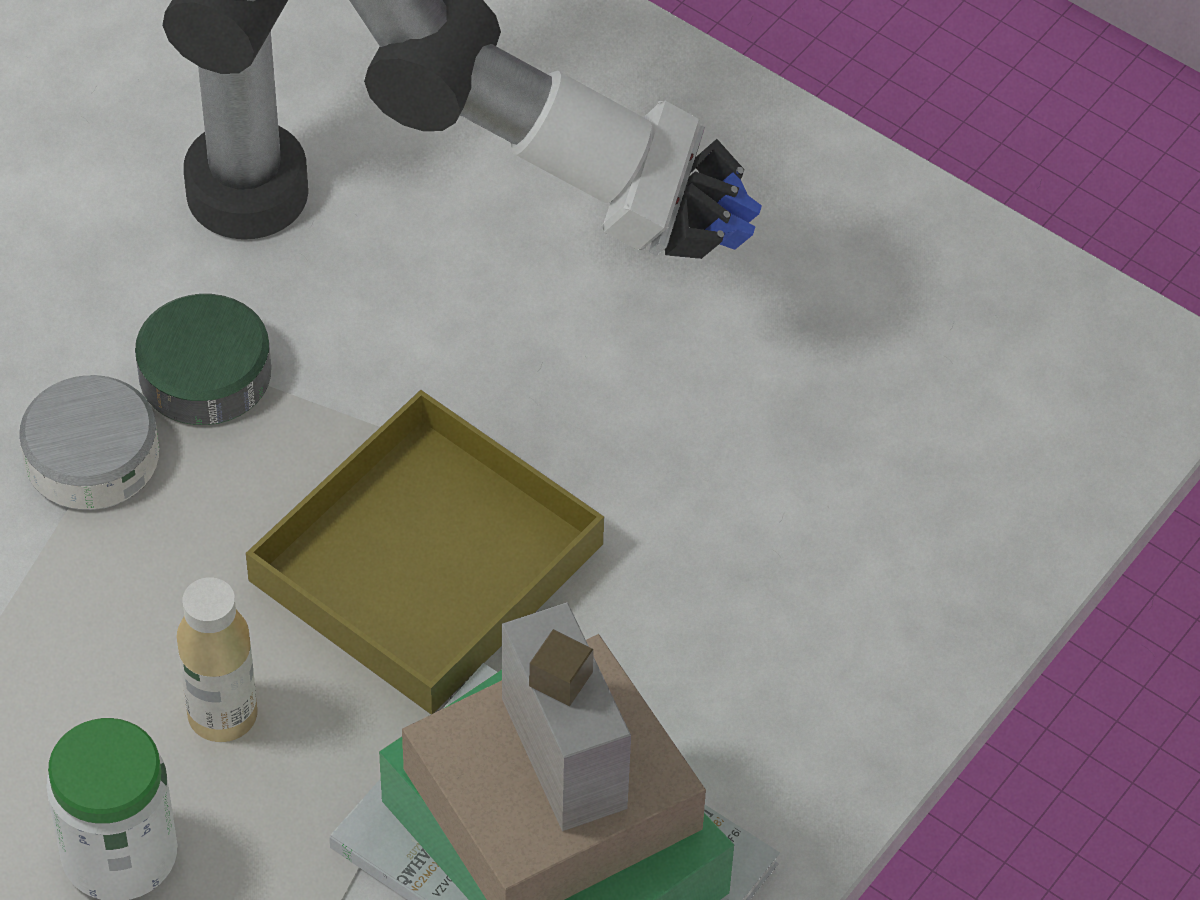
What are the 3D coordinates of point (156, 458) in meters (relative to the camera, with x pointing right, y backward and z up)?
(-0.279, -2.319, -0.005)

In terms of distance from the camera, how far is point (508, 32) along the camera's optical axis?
8.363 feet

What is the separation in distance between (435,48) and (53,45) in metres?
0.44

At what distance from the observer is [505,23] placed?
100.54 inches

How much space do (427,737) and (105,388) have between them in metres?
0.38

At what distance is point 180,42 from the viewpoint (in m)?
2.30

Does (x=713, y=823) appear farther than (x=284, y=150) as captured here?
No

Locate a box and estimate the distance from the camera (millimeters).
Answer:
(515,810), 2052 millimeters

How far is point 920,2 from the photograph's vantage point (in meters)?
3.81

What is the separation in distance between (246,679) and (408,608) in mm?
135

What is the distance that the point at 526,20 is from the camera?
100.62 inches

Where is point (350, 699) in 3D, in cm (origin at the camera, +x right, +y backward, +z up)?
(-15.1, -223.2, -15.1)

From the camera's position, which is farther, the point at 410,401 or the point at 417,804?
the point at 410,401

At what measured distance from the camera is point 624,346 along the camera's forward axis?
239.4cm

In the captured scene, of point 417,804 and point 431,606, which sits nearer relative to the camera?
point 417,804

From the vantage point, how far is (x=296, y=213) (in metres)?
2.44

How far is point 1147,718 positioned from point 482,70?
131.7 cm

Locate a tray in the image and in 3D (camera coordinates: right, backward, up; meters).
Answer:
[425,550], at (-0.108, -2.292, -0.062)

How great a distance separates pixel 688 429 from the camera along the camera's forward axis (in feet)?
7.73
